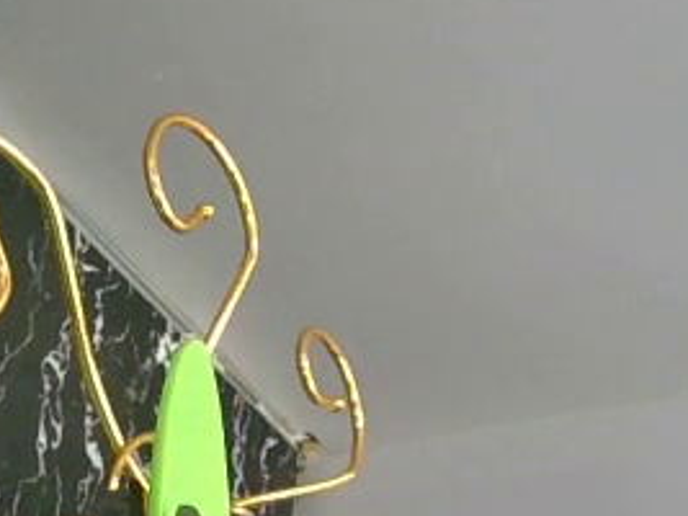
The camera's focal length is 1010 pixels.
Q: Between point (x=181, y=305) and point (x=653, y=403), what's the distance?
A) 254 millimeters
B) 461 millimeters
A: B
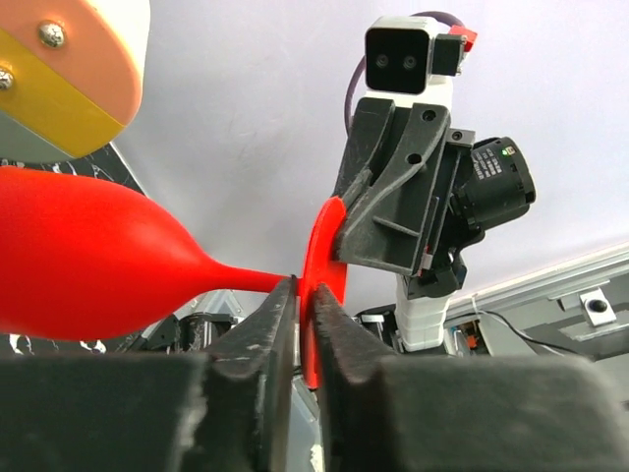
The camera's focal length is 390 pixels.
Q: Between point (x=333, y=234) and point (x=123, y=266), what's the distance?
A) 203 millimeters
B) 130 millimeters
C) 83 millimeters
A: C
